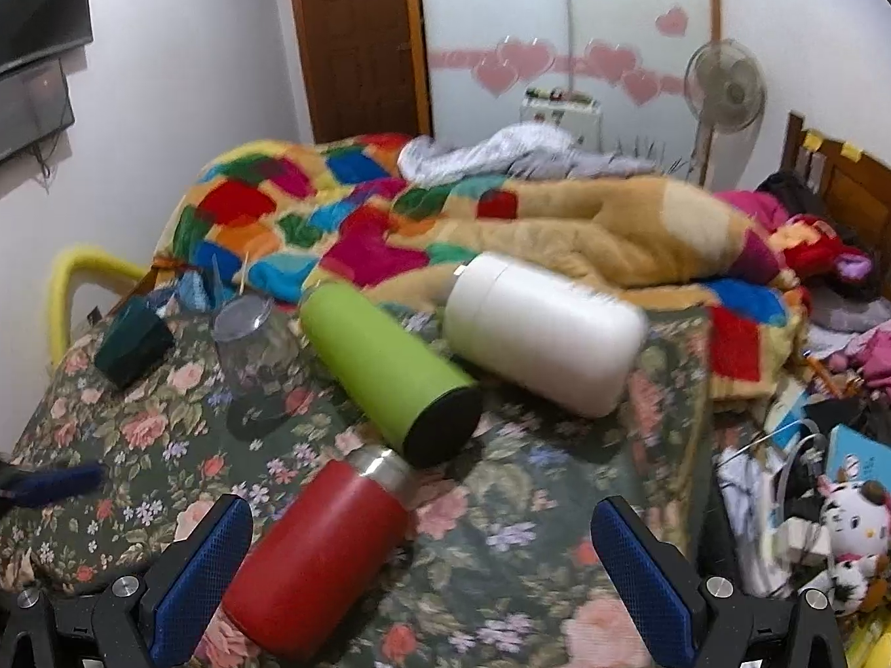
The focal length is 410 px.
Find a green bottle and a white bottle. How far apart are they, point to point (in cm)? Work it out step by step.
Green bottle: at (392, 374), depth ≈ 25.3 cm
White bottle: at (546, 334), depth ≈ 24.9 cm
Offset in the image plane ≈ 10.1 cm
Depth offset = 25.3 - 24.9 = 0.4 cm
Total distance = √(offset in the image plane² + depth offset²) = √(10.1² + 0.4²) = 10.1 cm
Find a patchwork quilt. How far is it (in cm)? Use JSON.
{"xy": [274, 217], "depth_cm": 74.6}
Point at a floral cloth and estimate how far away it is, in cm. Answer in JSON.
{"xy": [529, 583], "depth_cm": 21.2}
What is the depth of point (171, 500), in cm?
27.1
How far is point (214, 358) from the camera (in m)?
0.38
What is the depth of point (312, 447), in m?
0.29
